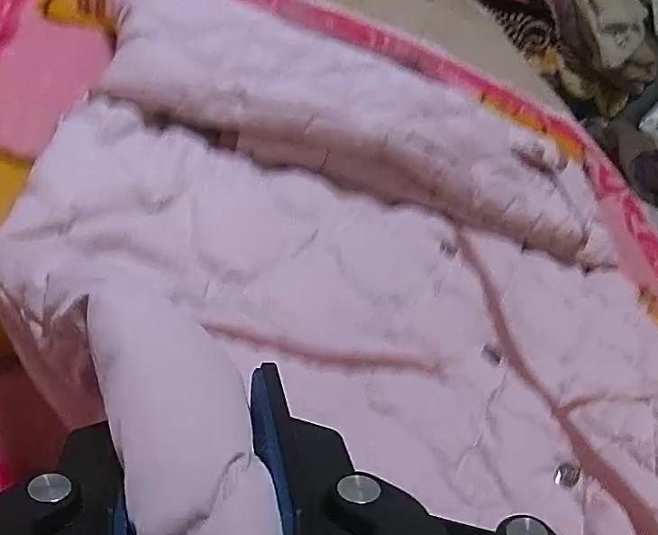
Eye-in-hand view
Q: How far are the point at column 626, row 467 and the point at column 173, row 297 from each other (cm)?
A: 30.9
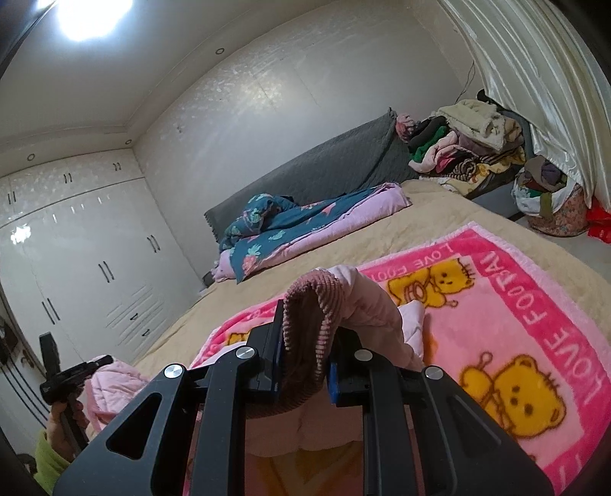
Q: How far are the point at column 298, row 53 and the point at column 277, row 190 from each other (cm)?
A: 148.4
